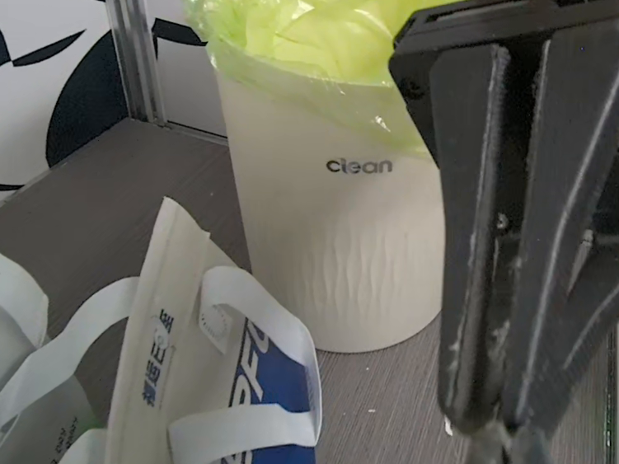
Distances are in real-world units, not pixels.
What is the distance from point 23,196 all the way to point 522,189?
2.519ft

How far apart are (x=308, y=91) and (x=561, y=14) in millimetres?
285

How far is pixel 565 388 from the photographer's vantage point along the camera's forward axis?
105 mm

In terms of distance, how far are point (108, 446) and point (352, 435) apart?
0.31 meters

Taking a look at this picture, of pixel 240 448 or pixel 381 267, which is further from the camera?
pixel 381 267

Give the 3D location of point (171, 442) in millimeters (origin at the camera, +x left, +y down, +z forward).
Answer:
(54, 86, 297)

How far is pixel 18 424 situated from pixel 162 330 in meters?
0.13

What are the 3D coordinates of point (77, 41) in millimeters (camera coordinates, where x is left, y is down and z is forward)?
(284, -238, 833)

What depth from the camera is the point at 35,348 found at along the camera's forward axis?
415 mm

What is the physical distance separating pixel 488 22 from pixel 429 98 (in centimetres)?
2.5

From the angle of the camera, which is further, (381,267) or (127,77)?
(127,77)

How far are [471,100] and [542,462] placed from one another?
74 mm

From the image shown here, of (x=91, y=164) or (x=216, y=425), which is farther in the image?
(x=91, y=164)

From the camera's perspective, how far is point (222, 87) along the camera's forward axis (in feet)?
1.49

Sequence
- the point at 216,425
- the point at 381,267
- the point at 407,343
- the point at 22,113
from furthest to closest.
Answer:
the point at 22,113 > the point at 407,343 > the point at 381,267 > the point at 216,425

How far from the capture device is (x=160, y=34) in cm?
88.3

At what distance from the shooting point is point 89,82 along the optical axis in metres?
0.87

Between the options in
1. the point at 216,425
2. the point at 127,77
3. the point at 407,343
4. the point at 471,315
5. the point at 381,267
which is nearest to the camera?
the point at 471,315

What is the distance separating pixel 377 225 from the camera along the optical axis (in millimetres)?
475

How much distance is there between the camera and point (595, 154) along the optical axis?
100mm

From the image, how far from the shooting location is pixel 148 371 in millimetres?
304

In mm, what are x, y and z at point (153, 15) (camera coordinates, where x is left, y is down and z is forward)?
(208, -293, 870)

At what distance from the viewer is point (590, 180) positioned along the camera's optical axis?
101mm
